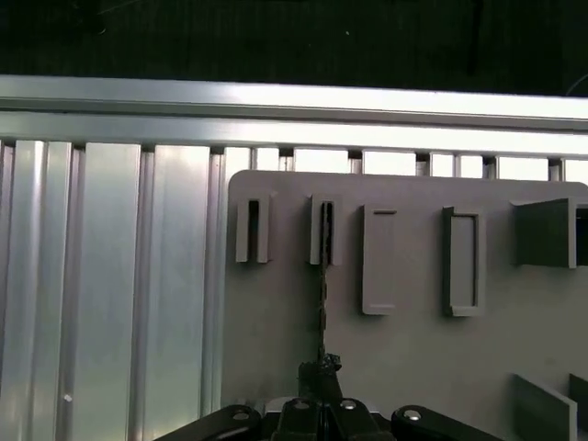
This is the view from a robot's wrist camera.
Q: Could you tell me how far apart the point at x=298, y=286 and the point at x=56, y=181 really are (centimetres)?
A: Just about 14.9 centimetres.
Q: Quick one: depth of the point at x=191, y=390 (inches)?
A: Depth: 8.0 inches.
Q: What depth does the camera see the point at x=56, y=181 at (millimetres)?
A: It's about 205 millimetres away.
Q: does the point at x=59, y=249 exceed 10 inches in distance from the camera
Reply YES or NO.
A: NO.
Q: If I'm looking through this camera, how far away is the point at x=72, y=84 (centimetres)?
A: About 20.6 centimetres from the camera.
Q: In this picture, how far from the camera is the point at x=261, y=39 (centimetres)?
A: That's 105.4 centimetres.
